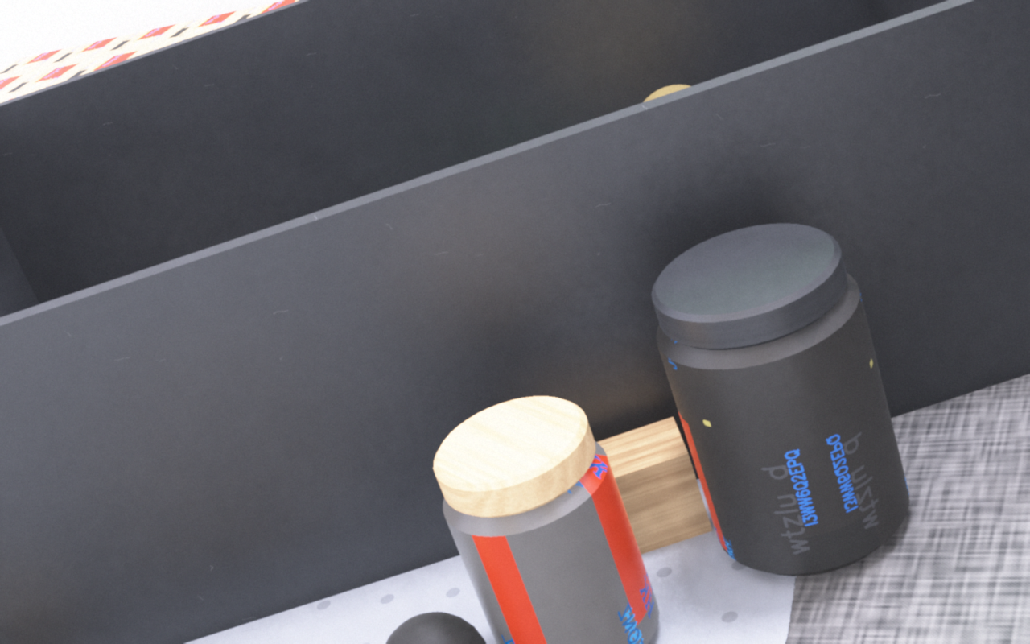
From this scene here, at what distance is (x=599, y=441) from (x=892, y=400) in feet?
0.43

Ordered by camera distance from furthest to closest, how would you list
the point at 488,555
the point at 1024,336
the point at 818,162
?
1. the point at 1024,336
2. the point at 818,162
3. the point at 488,555

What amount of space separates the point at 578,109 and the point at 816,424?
0.49 m

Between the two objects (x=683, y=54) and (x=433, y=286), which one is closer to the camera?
(x=433, y=286)

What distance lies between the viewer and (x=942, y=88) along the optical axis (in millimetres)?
619

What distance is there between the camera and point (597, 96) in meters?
1.01

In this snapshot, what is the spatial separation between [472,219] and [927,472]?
212 millimetres

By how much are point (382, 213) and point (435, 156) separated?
408mm

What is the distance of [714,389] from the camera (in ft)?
1.86

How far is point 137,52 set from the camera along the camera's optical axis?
6.12 metres

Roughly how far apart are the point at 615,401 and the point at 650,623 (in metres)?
0.11

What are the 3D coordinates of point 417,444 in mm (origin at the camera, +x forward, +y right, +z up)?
(667, -42, -52)

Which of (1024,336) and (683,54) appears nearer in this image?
(1024,336)

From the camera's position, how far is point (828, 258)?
0.57m

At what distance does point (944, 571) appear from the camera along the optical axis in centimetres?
58.2

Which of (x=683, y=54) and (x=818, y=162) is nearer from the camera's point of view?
(x=818, y=162)

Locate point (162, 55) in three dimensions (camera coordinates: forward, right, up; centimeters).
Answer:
(98.0, -22.1, 16.7)

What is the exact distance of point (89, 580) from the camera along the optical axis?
681 millimetres

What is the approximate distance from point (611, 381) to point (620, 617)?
12.0cm

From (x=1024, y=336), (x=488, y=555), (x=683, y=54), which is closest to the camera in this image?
(x=488, y=555)

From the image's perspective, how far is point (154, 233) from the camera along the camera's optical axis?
102.9 centimetres

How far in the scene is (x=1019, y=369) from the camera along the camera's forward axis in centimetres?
67.6

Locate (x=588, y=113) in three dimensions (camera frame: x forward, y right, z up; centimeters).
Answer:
(102.0, 4.8, 13.6)
